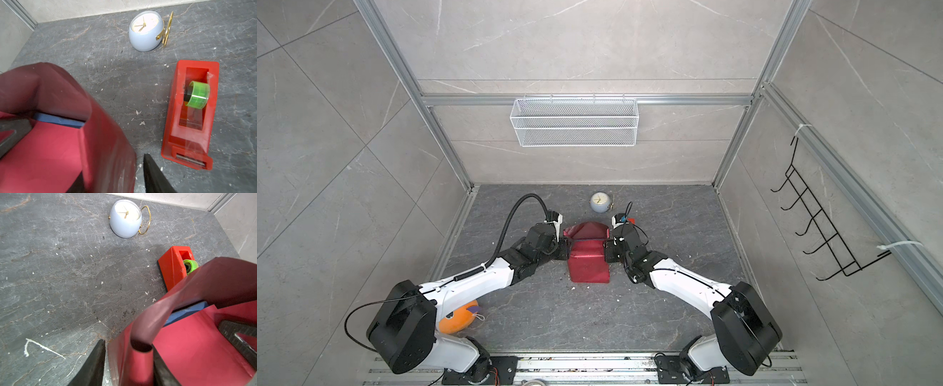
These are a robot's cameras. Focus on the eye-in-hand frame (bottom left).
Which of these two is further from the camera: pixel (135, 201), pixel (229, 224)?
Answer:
Pixel (229, 224)
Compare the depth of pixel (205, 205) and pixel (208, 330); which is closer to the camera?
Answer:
Pixel (208, 330)
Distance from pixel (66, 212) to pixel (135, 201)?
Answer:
243 mm
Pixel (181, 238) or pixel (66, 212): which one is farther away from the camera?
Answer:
Pixel (181, 238)
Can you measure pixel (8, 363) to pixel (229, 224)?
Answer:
883 mm
